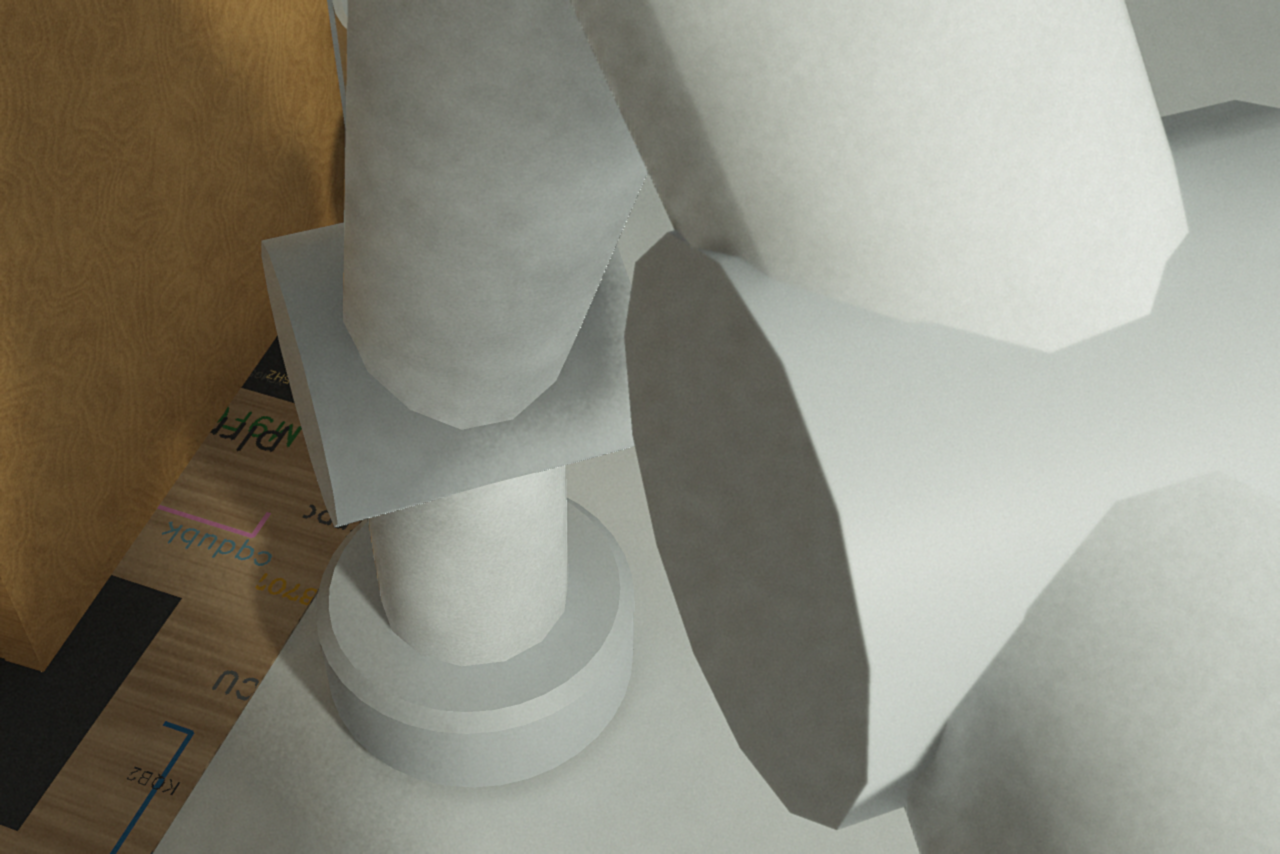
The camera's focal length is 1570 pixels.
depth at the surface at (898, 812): 43.0 cm
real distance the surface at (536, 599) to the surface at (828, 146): 27.9 cm
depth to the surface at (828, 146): 14.3 cm
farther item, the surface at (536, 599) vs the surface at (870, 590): The surface at (536, 599)
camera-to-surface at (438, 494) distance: 35.5 cm
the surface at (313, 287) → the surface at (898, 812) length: 21.7 cm
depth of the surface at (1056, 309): 15.0 cm
